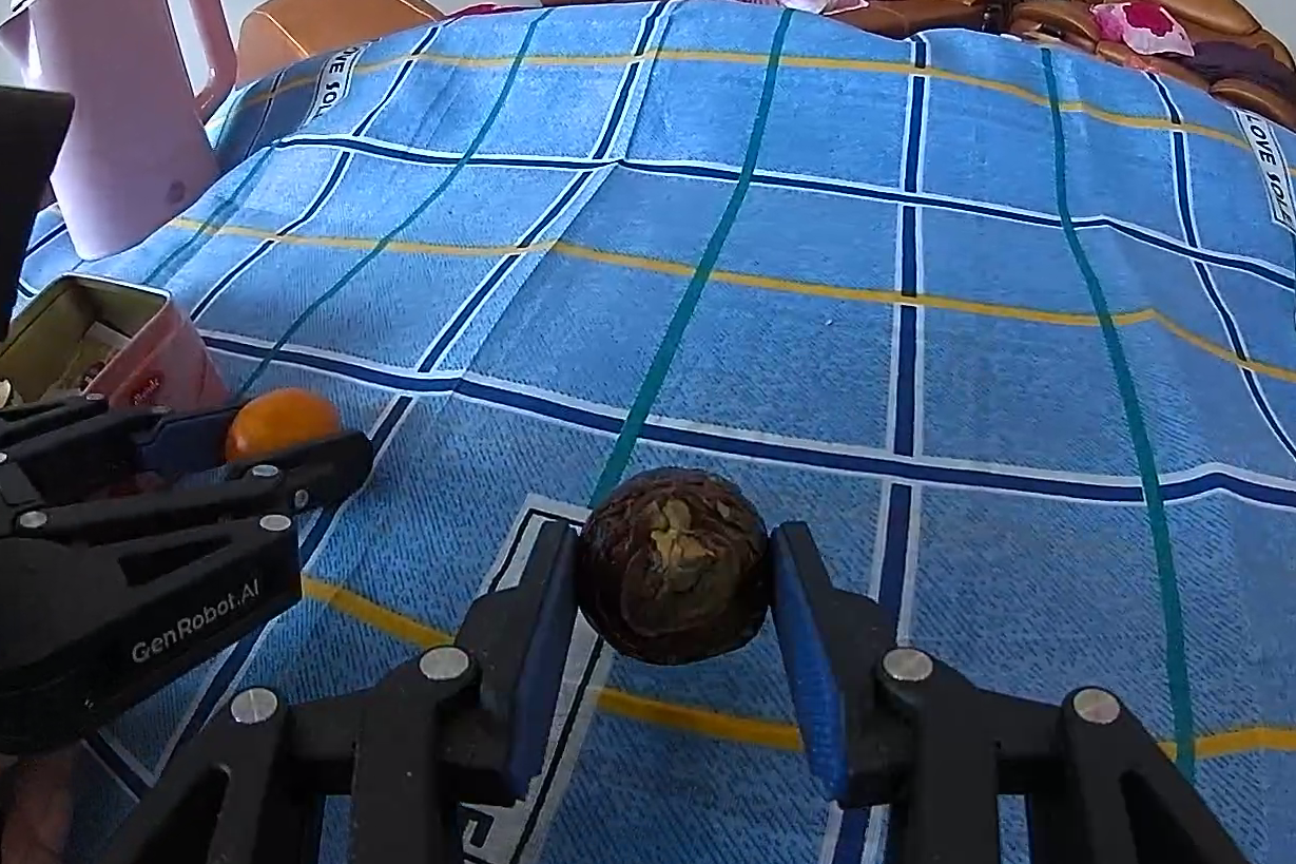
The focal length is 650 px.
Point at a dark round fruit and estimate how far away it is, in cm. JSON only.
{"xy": [670, 561], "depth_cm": 10.4}
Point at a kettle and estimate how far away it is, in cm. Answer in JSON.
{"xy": [148, 180], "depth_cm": 32.6}
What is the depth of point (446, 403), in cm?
19.7
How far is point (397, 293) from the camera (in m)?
0.248
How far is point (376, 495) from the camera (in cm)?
17.2
